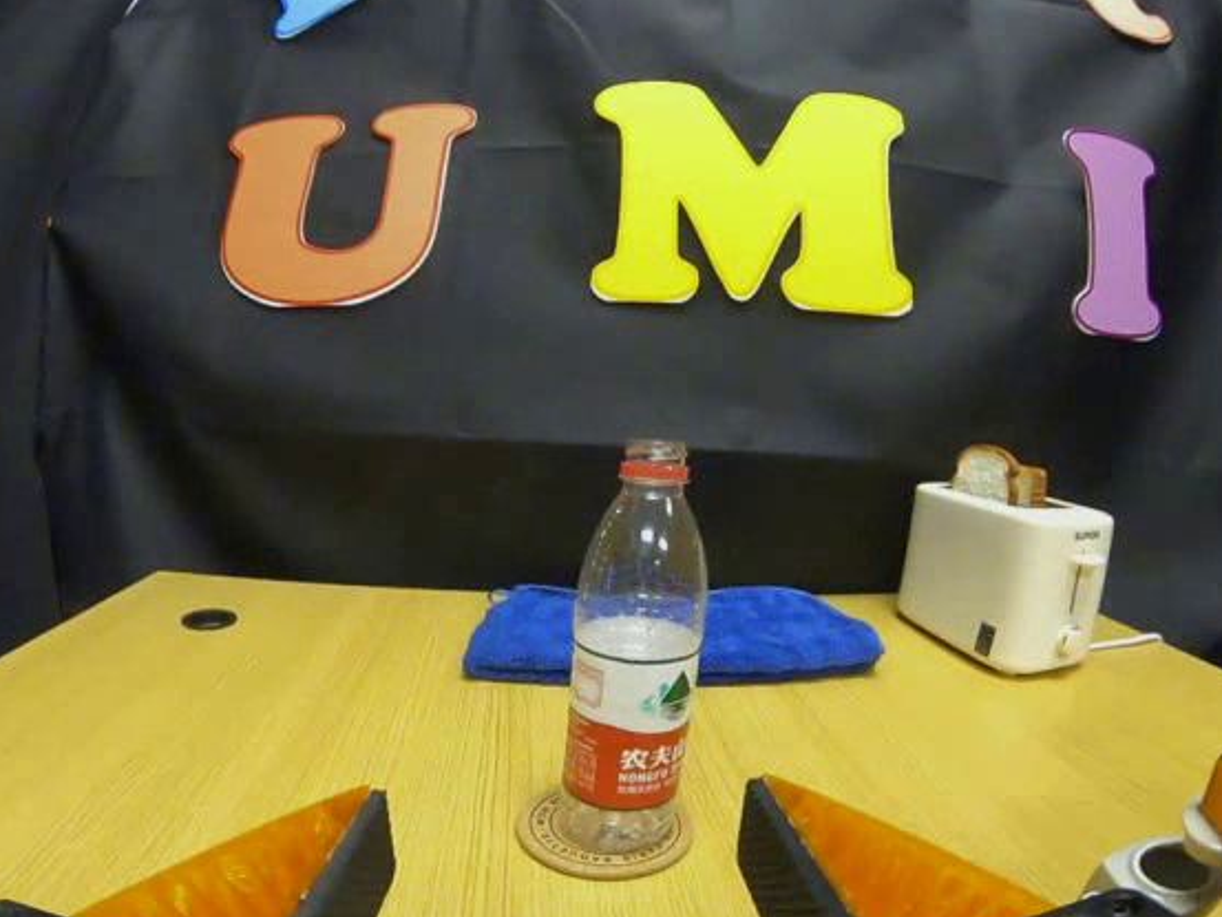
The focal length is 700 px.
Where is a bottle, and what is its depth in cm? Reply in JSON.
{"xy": [644, 568], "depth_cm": 29.0}
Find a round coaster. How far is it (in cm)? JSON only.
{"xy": [606, 867], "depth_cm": 29.2}
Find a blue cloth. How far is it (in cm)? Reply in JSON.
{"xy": [783, 635], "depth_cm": 56.1}
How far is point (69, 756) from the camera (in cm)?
31.9
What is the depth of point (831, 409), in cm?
67.7
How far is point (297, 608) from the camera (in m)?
0.632
